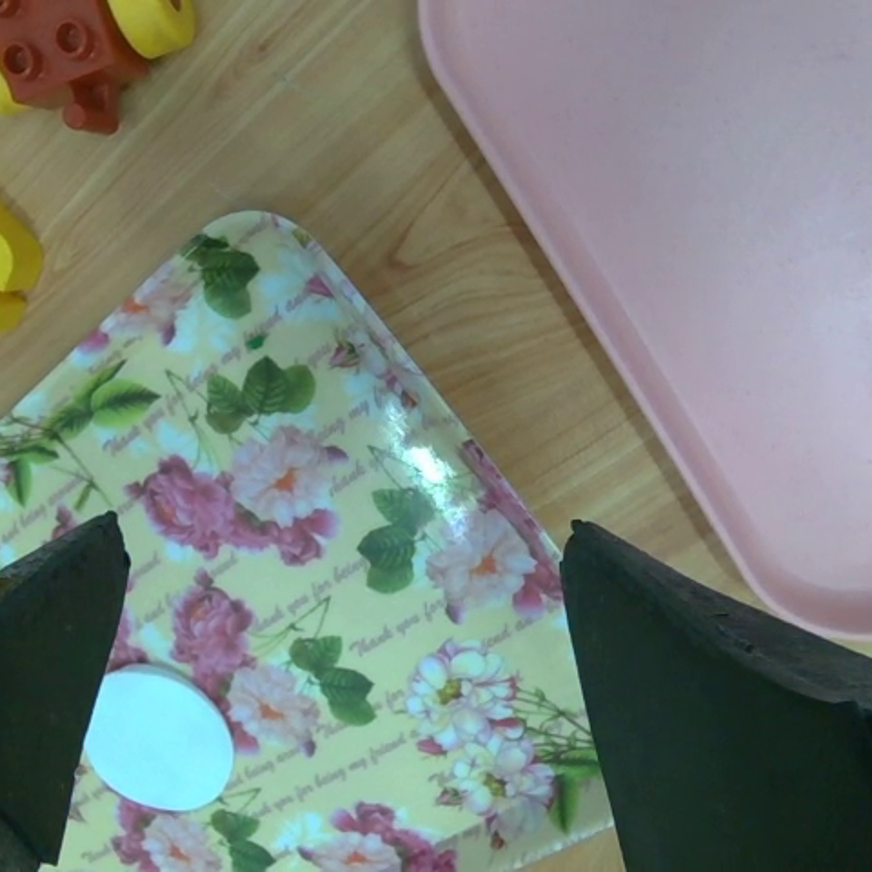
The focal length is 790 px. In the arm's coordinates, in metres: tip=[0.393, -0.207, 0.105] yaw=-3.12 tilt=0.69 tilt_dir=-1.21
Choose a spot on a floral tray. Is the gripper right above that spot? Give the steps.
Floral tray: at (293, 473)
Going straight down, the gripper lands at: (420, 434)
Error right in the image: about -0.038 m
Error up in the image: about -0.015 m
Image right, in the arm's axes = (cos(yaw), sin(yaw)) = (cos(-3.12), sin(-3.12)) = (-1.000, -0.022)
Image up, in the arm's axes = (-sin(yaw), cos(yaw)) = (0.022, -1.000)
Move = error right * image right + error up * image up = -0.038 * (-1.000, -0.022) + (-0.015) * (0.022, -1.000) = (0.038, 0.016) m
Goal = tip + move = (0.393, -0.207) + (0.038, 0.016) = (0.431, -0.191) m
Distance to move = sqrt(0.038^2 + 0.016^2) = 0.041 m
Lined up (within 0.02 m)? 0.041 >= 0.02, so no
